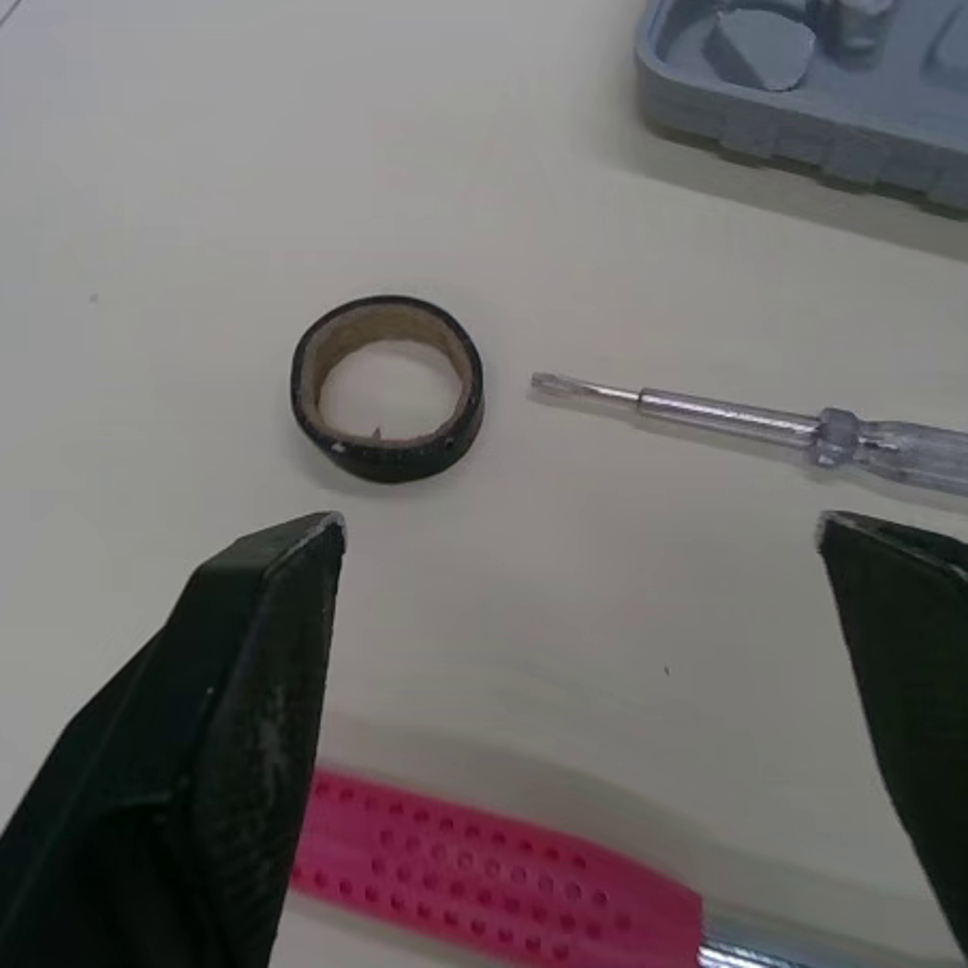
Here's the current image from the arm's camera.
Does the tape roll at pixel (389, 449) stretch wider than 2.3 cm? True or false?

True

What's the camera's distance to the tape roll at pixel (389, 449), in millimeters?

The range from the camera to the tape roll at pixel (389, 449) is 176 mm.

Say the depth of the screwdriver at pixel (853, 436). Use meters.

The camera is separated from the screwdriver at pixel (853, 436) by 0.183 m.

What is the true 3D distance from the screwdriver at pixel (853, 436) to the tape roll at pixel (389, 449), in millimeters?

As the crow flies, the screwdriver at pixel (853, 436) to the tape roll at pixel (389, 449) is 100 mm.

